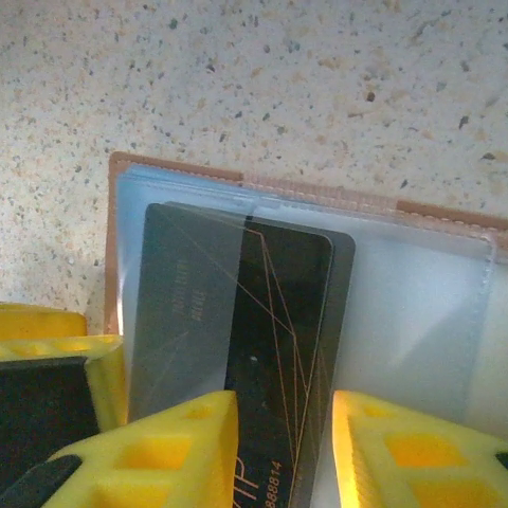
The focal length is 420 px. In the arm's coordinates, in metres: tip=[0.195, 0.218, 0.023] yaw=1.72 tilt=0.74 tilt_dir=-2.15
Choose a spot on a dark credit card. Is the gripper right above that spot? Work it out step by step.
Dark credit card: at (293, 318)
Going straight down, the gripper lands at: (303, 402)
Error right in the picture ≈ -0.002 m
Error up in the picture ≈ 0.021 m
Picture right, in the arm's axes = (cos(yaw), sin(yaw)) = (cos(1.72), sin(1.72)) = (-0.149, 0.989)
Picture up, in the arm's axes = (-sin(yaw), cos(yaw)) = (-0.989, -0.149)
Move = error right × picture right + error up × picture up = -0.002 × (-0.149, 0.989) + 0.021 × (-0.989, -0.149) = (-0.020, -0.005) m
Goal = tip + move = (0.195, 0.218) + (-0.020, -0.005) = (0.175, 0.213) m
Distance to move = √((-0.020)² + (-0.005)²) = 0.021 m
Lined up (within 0.02 m)? 0.021 ≥ 0.02, so no
